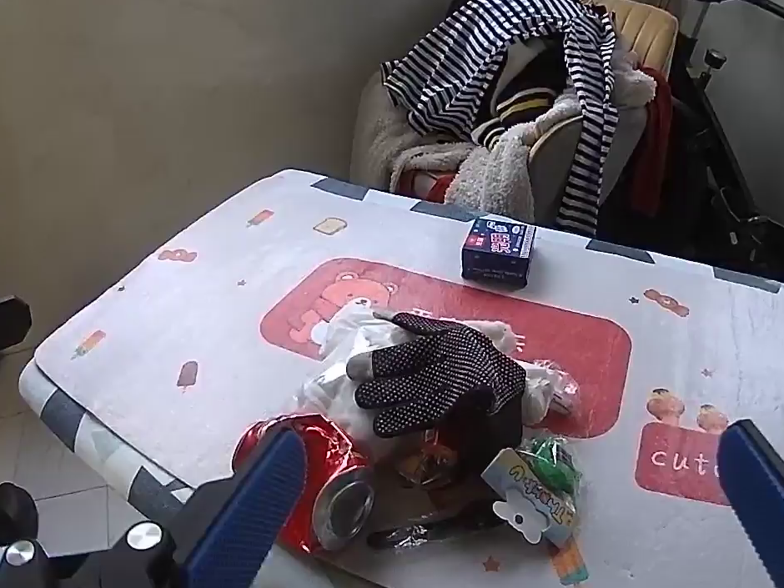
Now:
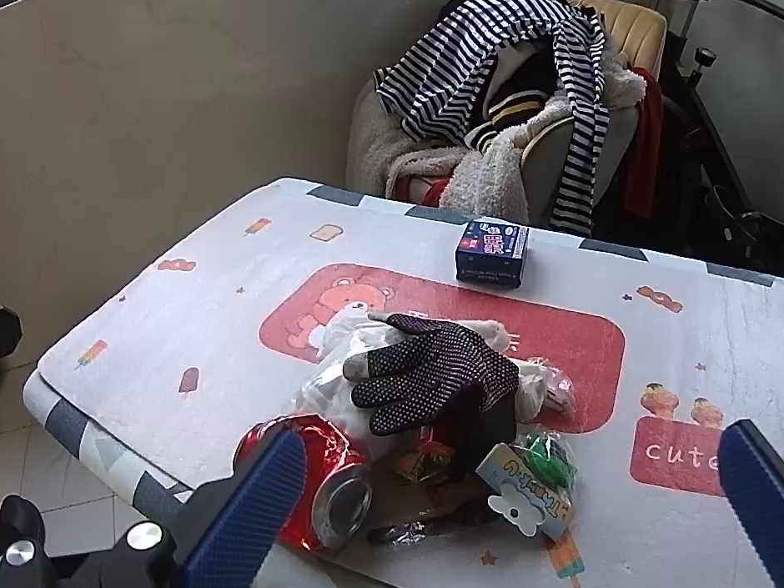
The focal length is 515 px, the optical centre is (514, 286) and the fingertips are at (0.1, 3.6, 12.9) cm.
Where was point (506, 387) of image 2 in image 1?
[513, 390]
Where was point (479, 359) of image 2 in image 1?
[486, 362]
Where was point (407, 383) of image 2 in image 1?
[412, 384]
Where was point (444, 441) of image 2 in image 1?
[449, 444]
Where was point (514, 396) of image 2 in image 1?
[520, 399]
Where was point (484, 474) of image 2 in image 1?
[489, 479]
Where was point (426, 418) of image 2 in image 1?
[431, 421]
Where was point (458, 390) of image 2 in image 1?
[465, 393]
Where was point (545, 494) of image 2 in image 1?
[551, 499]
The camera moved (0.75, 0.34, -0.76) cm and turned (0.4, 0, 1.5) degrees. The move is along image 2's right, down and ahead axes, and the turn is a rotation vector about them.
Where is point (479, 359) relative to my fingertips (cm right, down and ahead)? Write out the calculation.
Match in image 1: (486, 362)
Lens distortion: small
With the camera's turn undone = (486, 362) rotated by (-0.4, 0, -1.5) degrees = (488, 366)
Parallax in x = 488 - 479 = 9 px, too small to triangulate
Depth by eye ~ 35.4 cm
Right of the camera = (x - centre x) * depth / focal length = (479 - 514) * 35.4 / 515 = -2.4 cm
Down from the camera = (y - centre y) * depth / focal length = (359 - 286) * 35.4 / 515 = 5.0 cm
From the fingertips = (right, down, depth) - fingertips = (-2.4, 5.0, 35.4) - (0.1, 3.6, 12.9) = (-2.5, 1.4, 22.5) cm
Between the fingers? no
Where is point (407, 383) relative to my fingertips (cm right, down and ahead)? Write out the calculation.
Match in image 1: (412, 384)
Lens distortion: small
With the camera's turn undone = (412, 384) rotated by (-0.4, 0, -1.5) degrees = (415, 390)
Parallax in x = 415 - 407 = 8 px, too small to triangulate
Depth by eye ~ 37.1 cm
Right of the camera ~ -7.9 cm
Down from the camera ~ 7.2 cm
From the fingertips = (right, down, depth) - fingertips = (-7.9, 7.2, 37.1) - (0.1, 3.6, 12.9) = (-8.0, 3.6, 24.2) cm
Between the fingers? no
